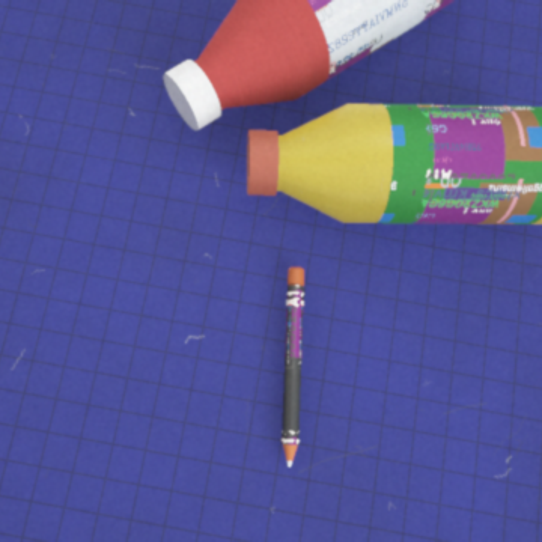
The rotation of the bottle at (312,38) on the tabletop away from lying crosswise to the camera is 36 degrees.
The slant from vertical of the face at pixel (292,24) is 72 degrees.
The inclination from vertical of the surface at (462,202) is 30 degrees.
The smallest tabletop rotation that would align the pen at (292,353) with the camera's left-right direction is 87 degrees.
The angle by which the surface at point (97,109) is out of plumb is 90 degrees.
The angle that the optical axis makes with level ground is 76 degrees.
